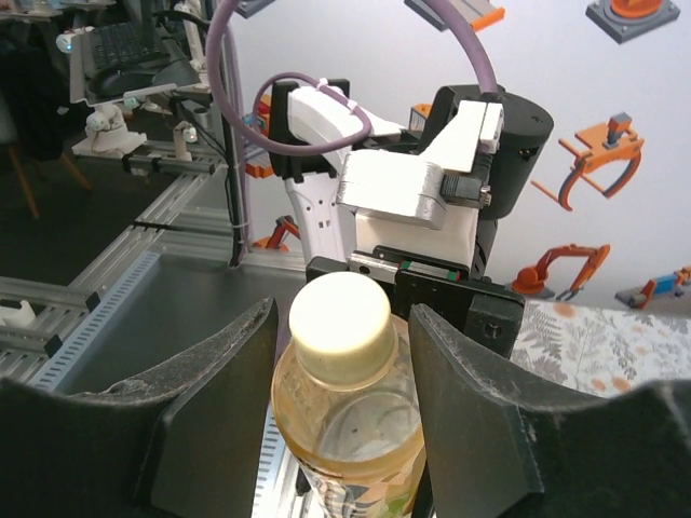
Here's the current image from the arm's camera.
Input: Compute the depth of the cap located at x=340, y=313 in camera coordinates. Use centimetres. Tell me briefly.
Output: Relative to the camera, the cap located at x=340, y=313 sits at a depth of 12.3 cm.
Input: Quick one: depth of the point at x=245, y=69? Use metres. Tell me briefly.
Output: Measured from the camera, the point at x=245, y=69 is 0.734 m away.
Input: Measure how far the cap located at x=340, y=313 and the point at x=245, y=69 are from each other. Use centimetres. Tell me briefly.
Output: The cap located at x=340, y=313 and the point at x=245, y=69 sit about 72.3 cm from each other.
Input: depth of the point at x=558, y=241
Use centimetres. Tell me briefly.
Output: Along the camera's viewing axis, the point at x=558, y=241 is 84.3 cm out.
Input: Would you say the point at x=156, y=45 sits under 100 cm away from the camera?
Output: yes
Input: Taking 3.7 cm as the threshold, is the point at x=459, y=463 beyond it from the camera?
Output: yes
